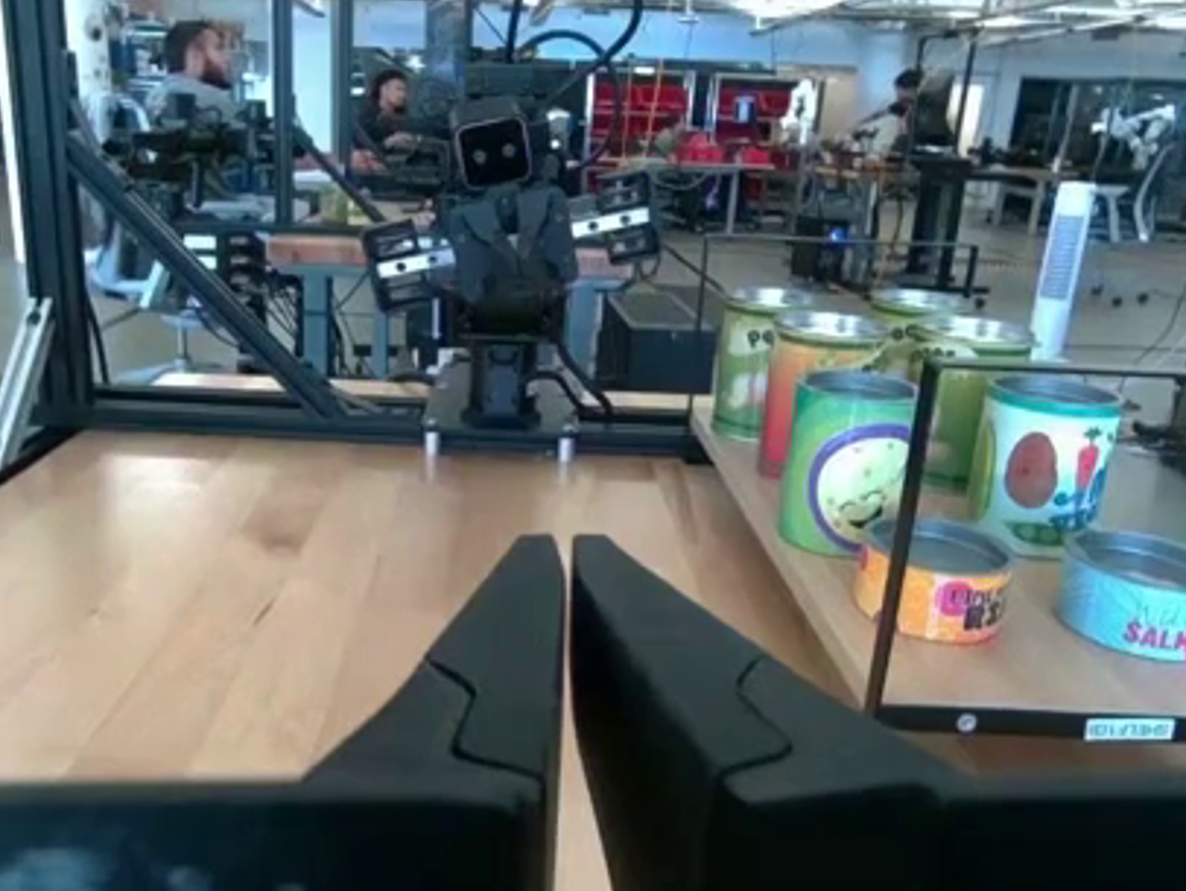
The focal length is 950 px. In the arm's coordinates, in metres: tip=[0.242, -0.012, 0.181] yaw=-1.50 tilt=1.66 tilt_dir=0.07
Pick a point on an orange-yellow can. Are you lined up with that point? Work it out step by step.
Orange-yellow can: pixel (950, 606)
Spot straight below the gripper: below the image
Error right in the image ≈ 0.194 m
Error up in the image ≈ 0.266 m
Image right, in the arm's axes = (cos(yaw), sin(yaw)) = (cos(-1.50), sin(-1.50)) = (0.071, -0.997)
Image up, in the arm's axes = (-sin(yaw), cos(yaw)) = (0.997, 0.071)
Move = error right * image right + error up * image up = 0.194 * (0.071, -0.997) + 0.266 * (0.997, 0.071) = (0.279, -0.175) m
Target = tip + move = (0.242, -0.012) + (0.279, -0.175) = (0.521, -0.187) m
Distance to move = sqrt(0.279^2 + (-0.175)^2) = 0.329 m
Lined up (within 0.02 m)? 0.329 >= 0.02, so no
